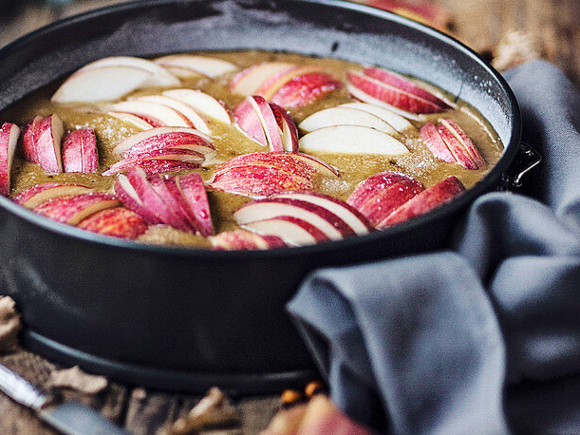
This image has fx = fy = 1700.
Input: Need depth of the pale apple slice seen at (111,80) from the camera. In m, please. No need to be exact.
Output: 0.81 m
